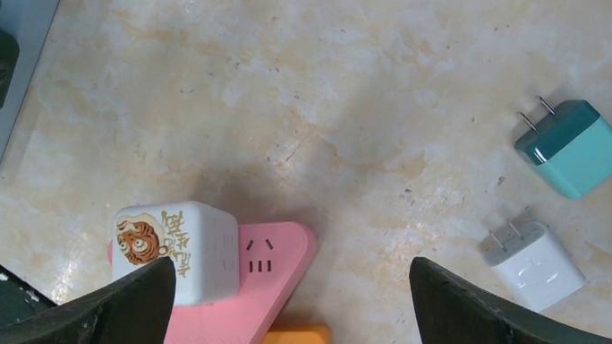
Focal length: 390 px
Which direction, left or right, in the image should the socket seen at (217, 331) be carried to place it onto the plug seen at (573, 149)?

right

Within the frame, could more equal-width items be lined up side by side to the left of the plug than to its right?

yes

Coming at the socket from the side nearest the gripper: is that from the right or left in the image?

right

